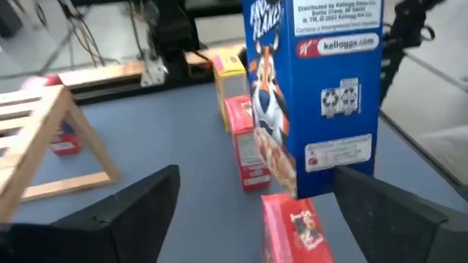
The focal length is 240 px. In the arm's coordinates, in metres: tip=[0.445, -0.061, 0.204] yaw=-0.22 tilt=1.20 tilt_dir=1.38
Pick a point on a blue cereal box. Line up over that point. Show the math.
Blue cereal box: at (314, 37)
Spot straight below the gripper: below the image
Offset right in the image ≈ 0.024 m
Offset up in the image ≈ 0.024 m
Image right, in the arm's axes = (cos(yaw), sin(yaw)) = (cos(-0.22), sin(-0.22)) = (0.976, -0.218)
Image up, in the arm's axes = (-sin(yaw), cos(yaw)) = (0.218, 0.976)
Move = offset right · image right + offset up · image up = 0.024 · (0.976, -0.218) + 0.024 · (0.218, 0.976) = (0.029, 0.018) m
Target = tip + move = (0.445, -0.061) + (0.029, 0.018) = (0.474, -0.043) m
Distance to move = √(0.029² + 0.018²) = 0.034 m
Lined up to begin with (within 0.02 m)? 0.034 ≥ 0.02, so no
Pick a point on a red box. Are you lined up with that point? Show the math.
Red box: at (295, 245)
Spot straight below the gripper: below the image
Offset right in the image ≈ 0.026 m
Offset up in the image ≈ 0.006 m
Image right, in the arm's axes = (cos(yaw), sin(yaw)) = (cos(-0.22), sin(-0.22)) = (0.976, -0.218)
Image up, in the arm's axes = (-sin(yaw), cos(yaw)) = (0.218, 0.976)
Move = offset right · image right + offset up · image up = 0.026 · (0.976, -0.218) + 0.006 · (0.218, 0.976) = (0.027, 0.000) m
Target = tip + move = (0.445, -0.061) + (0.027, 0.000) = (0.472, -0.061) m
Distance to move = √(0.027² + 0.000²) = 0.027 m
Lined up (within 0.02 m)? 0.027 ≥ 0.02, so no
